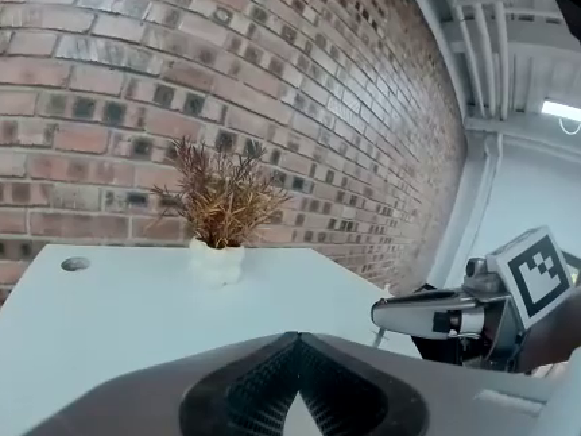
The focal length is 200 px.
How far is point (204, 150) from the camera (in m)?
0.441
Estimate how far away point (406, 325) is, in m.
0.173
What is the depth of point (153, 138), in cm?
36.1
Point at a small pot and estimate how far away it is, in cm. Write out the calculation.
Location: (217, 267)
Opposite edges: (191, 260), (240, 268)
Size in pixels = sqrt((240 - 191)**2 + (268 - 260)**2) = 50 px
Physical size ~ 9.4 cm
Depth = focal length * physical size / size in pixels = 200 * 9.4 / 50 = 37.6 cm
